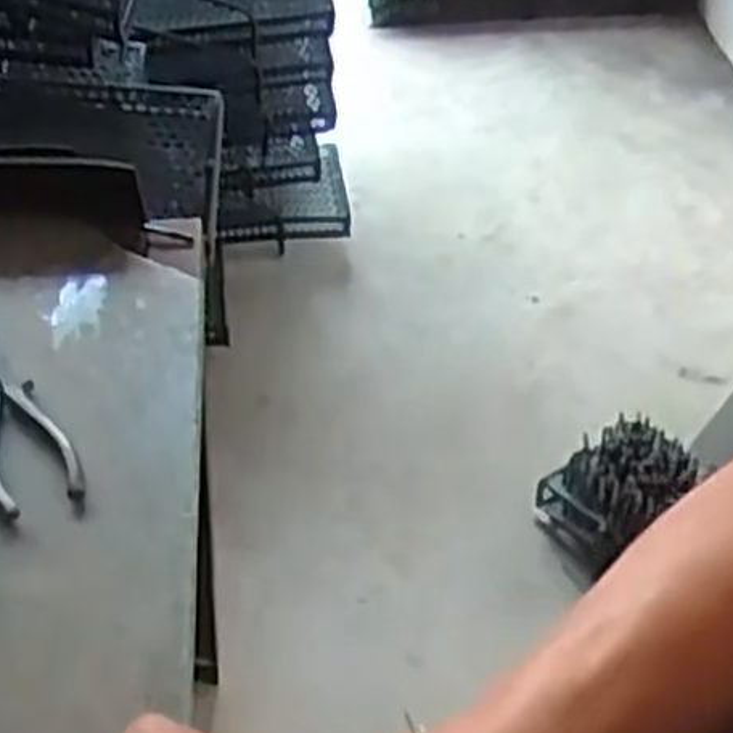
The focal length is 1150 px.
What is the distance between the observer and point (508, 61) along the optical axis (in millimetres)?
2008

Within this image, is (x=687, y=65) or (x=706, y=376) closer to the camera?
(x=706, y=376)

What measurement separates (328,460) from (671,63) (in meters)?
1.05

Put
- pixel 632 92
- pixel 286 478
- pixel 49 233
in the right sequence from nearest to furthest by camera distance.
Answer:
pixel 49 233, pixel 286 478, pixel 632 92

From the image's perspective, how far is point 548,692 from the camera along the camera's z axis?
34.4 cm

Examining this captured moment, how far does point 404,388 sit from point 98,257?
68.7cm

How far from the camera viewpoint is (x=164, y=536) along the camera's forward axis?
0.59 metres

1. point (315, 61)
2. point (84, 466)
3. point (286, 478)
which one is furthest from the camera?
point (315, 61)

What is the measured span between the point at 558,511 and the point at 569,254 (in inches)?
19.42

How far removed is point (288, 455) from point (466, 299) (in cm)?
39.0

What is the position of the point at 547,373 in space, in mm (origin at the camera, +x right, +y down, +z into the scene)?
(218, 8, 1438)

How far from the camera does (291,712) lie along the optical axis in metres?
1.05

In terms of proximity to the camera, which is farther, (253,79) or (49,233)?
(253,79)

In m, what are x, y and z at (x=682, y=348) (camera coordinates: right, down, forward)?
(0.383, -0.024, 1.460)

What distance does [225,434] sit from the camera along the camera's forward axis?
127.8cm

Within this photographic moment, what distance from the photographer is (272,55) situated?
1352 mm

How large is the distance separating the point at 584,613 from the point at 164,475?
0.31 metres

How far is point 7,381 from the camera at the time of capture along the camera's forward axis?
2.187 ft

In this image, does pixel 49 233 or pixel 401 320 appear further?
pixel 401 320

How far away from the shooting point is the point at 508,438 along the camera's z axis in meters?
1.37

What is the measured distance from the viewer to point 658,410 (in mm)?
1422

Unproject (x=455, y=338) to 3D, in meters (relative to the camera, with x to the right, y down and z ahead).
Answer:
(0.111, -0.036, 1.472)

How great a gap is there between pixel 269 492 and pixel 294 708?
0.828 ft
